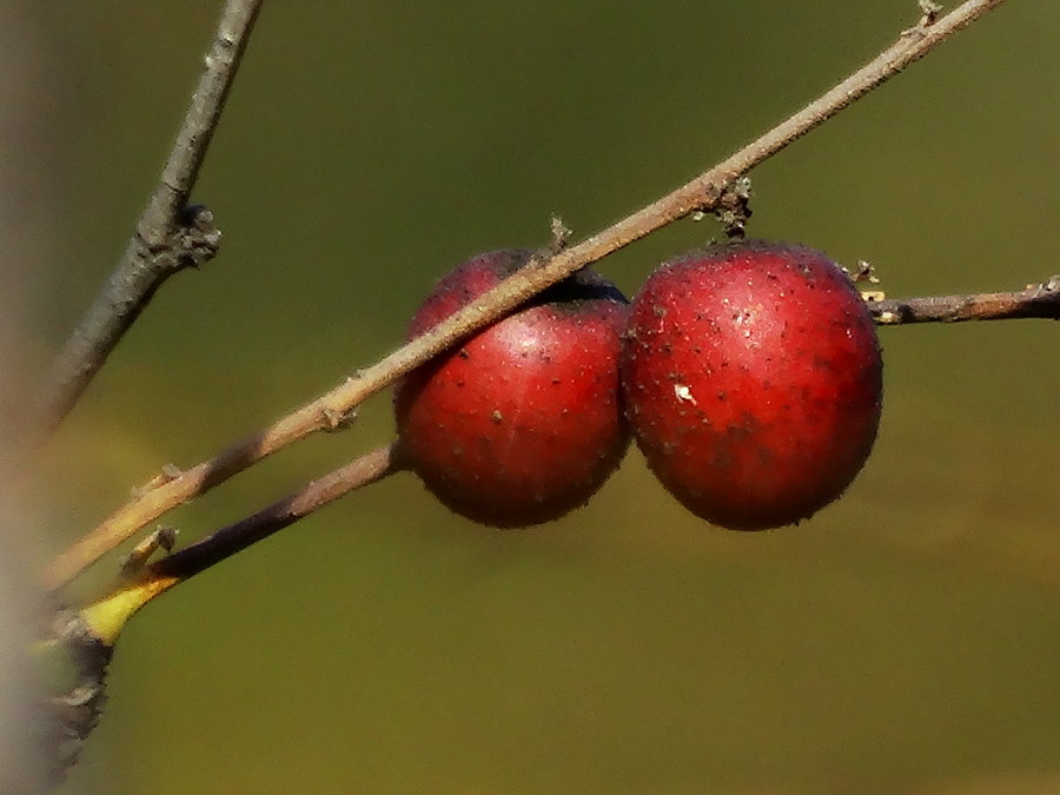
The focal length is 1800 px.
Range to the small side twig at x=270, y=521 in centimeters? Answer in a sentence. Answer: It's about 8.1cm away.
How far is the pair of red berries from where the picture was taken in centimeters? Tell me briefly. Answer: About 8.3cm.
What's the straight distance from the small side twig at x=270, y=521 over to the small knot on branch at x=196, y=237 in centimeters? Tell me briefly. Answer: Best guess: 1.3cm.
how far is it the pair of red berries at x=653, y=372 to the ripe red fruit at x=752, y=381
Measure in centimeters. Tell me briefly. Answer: Straight line: 0.5cm.
